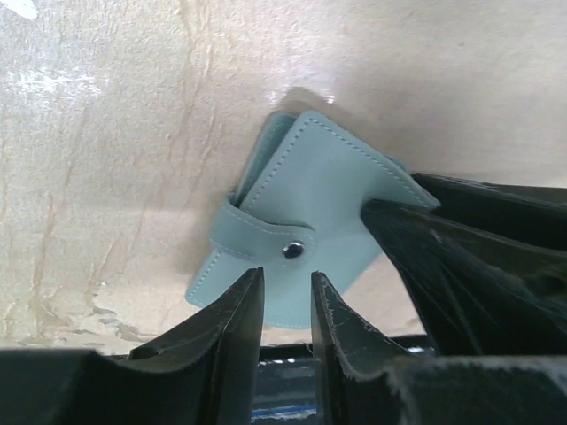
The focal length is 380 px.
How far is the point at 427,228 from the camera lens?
13.1cm

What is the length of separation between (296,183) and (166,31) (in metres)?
0.069

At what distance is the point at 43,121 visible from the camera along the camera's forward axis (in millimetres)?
134

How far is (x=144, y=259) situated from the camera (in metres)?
0.178

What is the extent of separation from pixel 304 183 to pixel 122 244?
85 millimetres

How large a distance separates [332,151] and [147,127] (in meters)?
0.069

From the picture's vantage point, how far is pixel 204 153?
15.1cm

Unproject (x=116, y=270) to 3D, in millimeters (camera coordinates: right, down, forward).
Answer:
(-76, 27, 179)

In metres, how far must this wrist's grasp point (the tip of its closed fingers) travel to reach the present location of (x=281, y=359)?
0.120

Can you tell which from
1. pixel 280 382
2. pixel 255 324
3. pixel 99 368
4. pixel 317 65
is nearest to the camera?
pixel 99 368

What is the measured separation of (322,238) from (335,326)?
0.082m

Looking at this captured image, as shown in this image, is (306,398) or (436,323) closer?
(436,323)

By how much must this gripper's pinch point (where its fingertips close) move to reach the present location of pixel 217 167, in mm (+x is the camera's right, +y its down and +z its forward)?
(-28, -44, 8)

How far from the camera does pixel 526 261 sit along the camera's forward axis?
10.1cm

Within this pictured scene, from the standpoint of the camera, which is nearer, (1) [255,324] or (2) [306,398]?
(1) [255,324]

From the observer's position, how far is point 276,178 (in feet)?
0.492

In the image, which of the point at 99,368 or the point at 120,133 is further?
the point at 120,133

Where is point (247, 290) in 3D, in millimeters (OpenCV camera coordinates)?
(-11, 24, 116)

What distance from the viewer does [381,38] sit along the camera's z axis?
5.33 inches

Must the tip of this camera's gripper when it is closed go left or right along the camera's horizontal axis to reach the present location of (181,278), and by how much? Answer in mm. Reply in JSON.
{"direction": "left", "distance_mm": 51}

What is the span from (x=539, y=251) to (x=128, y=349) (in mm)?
204

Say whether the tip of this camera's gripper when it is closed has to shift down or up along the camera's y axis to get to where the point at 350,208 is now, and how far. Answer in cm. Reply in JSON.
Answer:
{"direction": "up", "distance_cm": 2.7}

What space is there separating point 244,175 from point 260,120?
0.076 feet

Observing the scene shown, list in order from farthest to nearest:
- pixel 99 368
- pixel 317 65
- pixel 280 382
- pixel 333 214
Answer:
pixel 280 382 > pixel 333 214 > pixel 317 65 > pixel 99 368

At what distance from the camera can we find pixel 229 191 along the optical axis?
0.164 metres

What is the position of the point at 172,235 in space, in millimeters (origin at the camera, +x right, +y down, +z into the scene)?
(-49, 10, 172)

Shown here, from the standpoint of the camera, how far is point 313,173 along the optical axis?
15.1 cm
